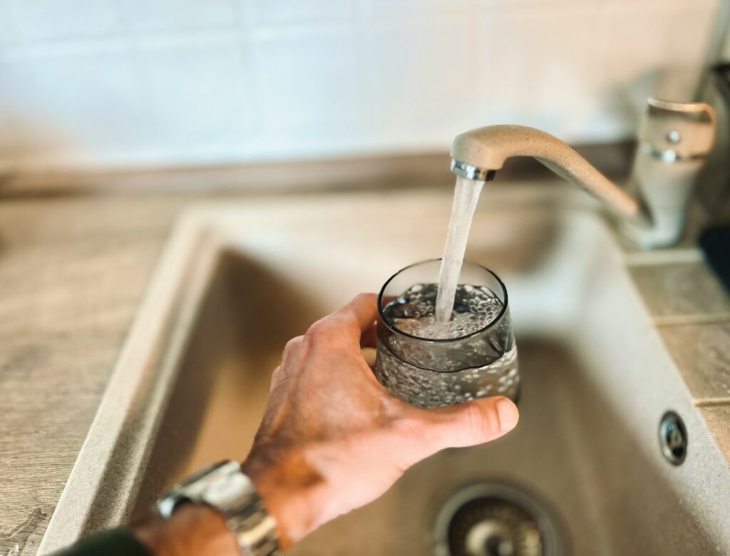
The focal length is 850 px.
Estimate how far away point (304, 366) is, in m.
0.54
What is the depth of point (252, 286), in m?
0.80
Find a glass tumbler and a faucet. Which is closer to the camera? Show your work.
Glass tumbler: at (448, 345), depth ≈ 51.3 cm
Faucet: at (648, 179), depth ≈ 67.2 cm
Compare the depths: 51.3 < 67.2
Closer: glass tumbler
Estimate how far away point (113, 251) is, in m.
0.76
